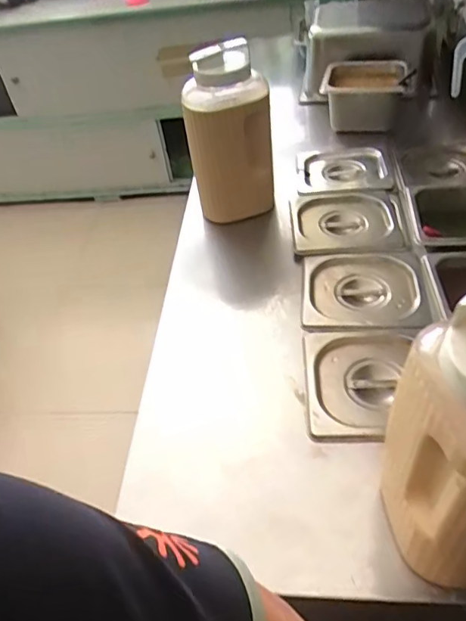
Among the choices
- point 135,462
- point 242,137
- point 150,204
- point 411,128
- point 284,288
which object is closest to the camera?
point 135,462

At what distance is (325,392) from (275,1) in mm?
1599

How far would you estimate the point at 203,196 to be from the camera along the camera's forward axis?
841 mm

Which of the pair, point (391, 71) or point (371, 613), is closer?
point (371, 613)

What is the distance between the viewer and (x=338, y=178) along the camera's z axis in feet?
3.119

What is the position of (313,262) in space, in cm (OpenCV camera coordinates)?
(12.6, -7.6, 78.5)

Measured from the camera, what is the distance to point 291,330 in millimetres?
686

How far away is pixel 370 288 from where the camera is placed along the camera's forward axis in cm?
73.7

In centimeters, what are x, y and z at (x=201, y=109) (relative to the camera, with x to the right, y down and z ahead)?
(-4.8, -30.9, 77.1)

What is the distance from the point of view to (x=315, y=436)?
57.1cm

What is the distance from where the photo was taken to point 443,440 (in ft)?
1.125

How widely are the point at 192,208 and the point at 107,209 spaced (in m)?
1.700

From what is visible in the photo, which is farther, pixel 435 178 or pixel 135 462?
pixel 435 178

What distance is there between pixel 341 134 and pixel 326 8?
0.398 metres

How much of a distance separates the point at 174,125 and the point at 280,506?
199.7 centimetres

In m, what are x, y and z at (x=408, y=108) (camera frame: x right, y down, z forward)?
(0.411, -0.474, 1.180)

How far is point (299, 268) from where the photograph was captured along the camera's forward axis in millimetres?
786

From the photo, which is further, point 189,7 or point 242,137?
point 189,7

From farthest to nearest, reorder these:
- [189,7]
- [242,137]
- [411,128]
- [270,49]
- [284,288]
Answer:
1. [270,49]
2. [189,7]
3. [411,128]
4. [284,288]
5. [242,137]

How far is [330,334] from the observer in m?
0.673

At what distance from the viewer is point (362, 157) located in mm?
982

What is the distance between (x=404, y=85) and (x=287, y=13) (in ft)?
3.491
